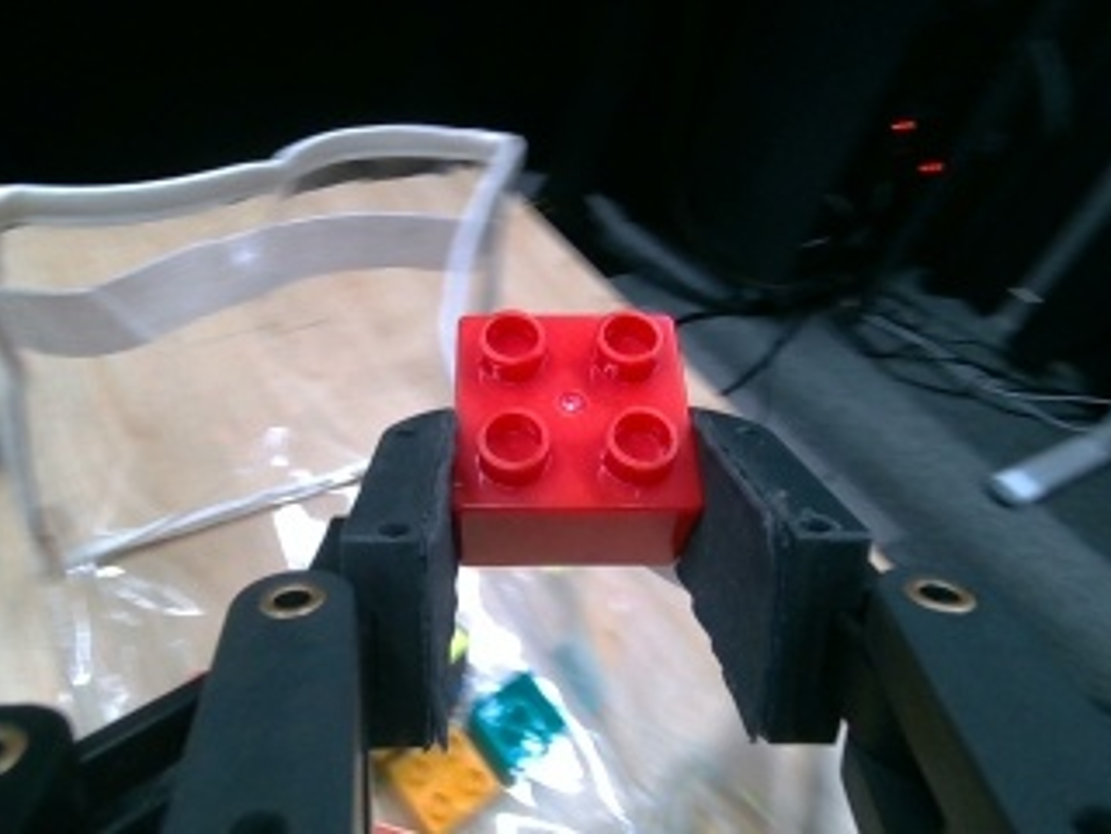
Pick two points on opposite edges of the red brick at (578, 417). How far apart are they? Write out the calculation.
Actual span ≈ 3.5 cm
Opposite edges: (578, 314), (578, 561)
Span in pixels = 561 - 314 = 247 px
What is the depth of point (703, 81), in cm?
156.6
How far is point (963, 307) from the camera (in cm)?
203.0
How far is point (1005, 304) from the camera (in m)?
2.008
